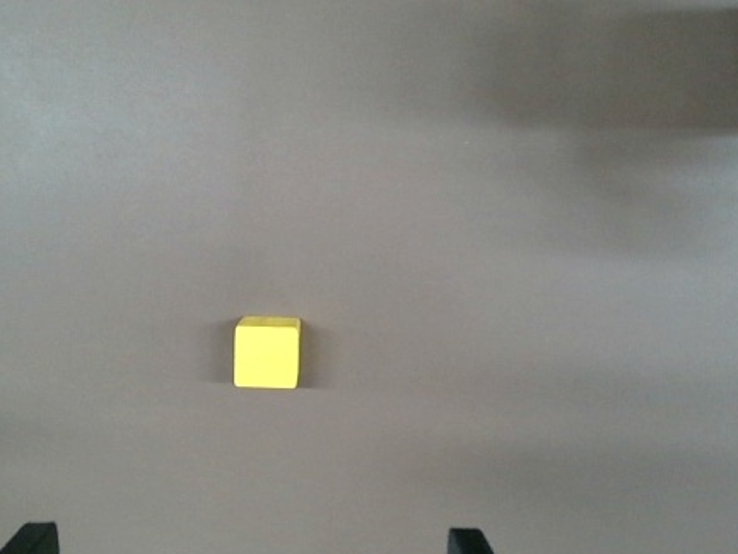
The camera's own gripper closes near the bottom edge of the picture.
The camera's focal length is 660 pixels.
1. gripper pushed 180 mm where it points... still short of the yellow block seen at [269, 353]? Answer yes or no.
yes
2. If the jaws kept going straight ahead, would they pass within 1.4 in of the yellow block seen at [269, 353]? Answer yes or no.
yes
